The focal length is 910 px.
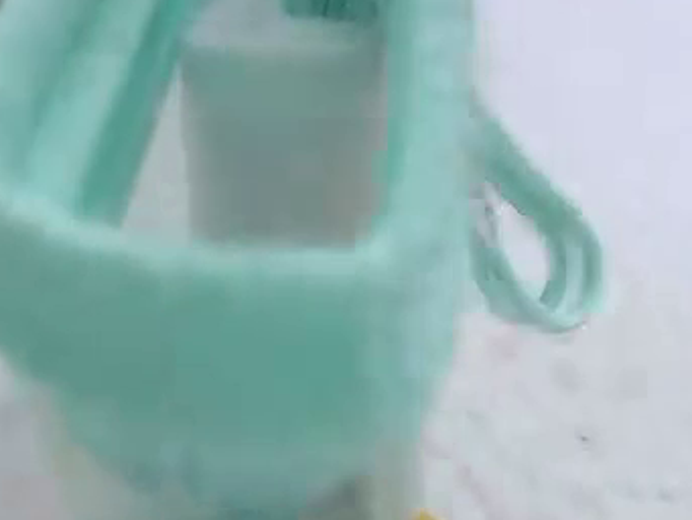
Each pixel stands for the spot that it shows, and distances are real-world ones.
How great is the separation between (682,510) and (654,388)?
49mm

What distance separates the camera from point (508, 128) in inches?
16.96

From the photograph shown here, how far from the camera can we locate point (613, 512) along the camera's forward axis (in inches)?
11.28

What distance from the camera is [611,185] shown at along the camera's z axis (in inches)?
16.09

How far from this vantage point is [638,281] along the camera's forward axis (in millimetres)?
366

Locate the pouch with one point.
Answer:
(230, 323)

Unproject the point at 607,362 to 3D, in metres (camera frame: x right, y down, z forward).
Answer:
(0.094, 0.037, 0.333)

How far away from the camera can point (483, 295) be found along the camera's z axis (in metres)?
0.348

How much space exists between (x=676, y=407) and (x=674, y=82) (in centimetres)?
21.0

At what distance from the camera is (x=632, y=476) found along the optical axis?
0.977 feet

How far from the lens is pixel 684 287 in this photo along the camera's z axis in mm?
366

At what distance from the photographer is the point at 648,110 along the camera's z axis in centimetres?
45.3

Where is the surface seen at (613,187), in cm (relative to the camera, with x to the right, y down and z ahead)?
(11.5, -3.0, 40.8)

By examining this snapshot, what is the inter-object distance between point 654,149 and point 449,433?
198 mm

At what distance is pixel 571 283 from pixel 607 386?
4.6cm
